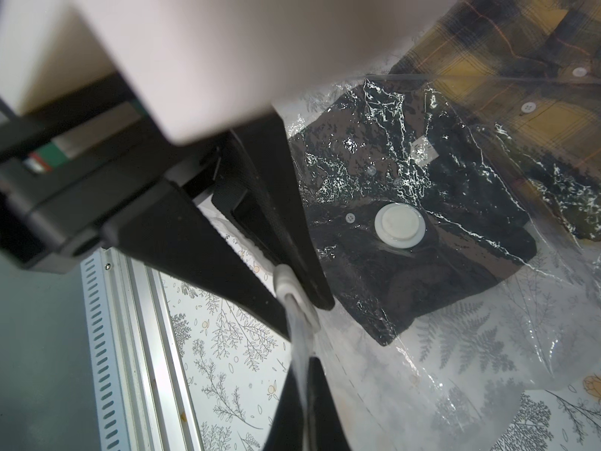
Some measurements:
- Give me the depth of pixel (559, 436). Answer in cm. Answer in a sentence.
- The z-distance from the camera to pixel (559, 436) is 22.9 cm.
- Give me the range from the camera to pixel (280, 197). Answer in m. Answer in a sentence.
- Looking through the camera, pixel (280, 197) is about 0.084 m away.
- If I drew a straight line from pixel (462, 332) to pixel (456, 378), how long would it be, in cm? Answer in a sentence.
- The direct distance between pixel (462, 332) and pixel (456, 378) works out to 4.5 cm.
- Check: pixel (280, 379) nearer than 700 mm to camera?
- yes
